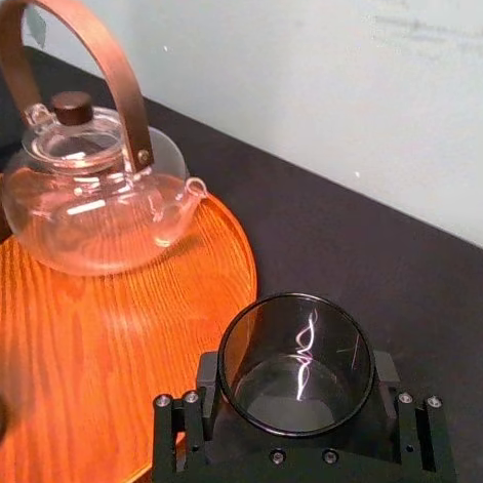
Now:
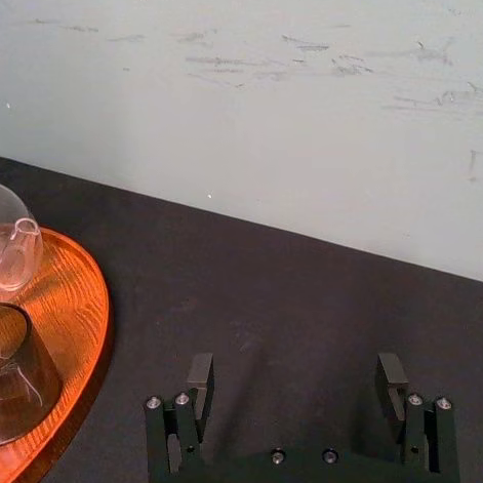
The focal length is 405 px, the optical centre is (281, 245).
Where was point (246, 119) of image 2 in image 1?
[431, 97]
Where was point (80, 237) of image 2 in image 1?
[224, 197]
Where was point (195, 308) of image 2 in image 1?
[340, 300]
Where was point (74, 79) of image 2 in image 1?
[242, 30]
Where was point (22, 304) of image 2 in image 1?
[168, 259]
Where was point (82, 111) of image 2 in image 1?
[242, 65]
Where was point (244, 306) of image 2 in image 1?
[394, 309]
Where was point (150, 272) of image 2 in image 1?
[293, 249]
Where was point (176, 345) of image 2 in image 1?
hidden
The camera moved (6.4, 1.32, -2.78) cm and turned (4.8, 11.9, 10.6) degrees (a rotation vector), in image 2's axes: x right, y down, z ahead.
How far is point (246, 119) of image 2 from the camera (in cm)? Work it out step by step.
In image 1: (431, 97)
Lens distortion: small
Corrected for the turn = (431, 97) rotated by (-4.8, -11.9, -10.6) degrees = (315, 124)
Disparity in x = 315 - 246 = 69 px
Pixels from centre = 315 - 281 = 34 px
Depth = (focal length * move right - pixels from centre * move ahead) / disparity = (405 * 6.4 - 34 * (-2.78)) / 69 = (2592 - (-94.52)) / 69 = 2686.52 / 69 = 38.9 cm
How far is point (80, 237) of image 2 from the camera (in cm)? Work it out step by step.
In image 1: (224, 197)
Lens distortion: small
Corrected for the turn = (224, 197) rotated by (-4.8, -11.9, -10.6) degrees = (130, 249)
Disparity in x = 130 - 80 = 50 px
Pixels from centre = 130 - 281 = -151 px
Depth = (focal length * move right - pixels from centre * move ahead) / disparity = (405 * 6.4 - (-151) * (-2.78)) / 50 = (2592 - 419.78) / 50 = 2172.22 / 50 = 43.4 cm
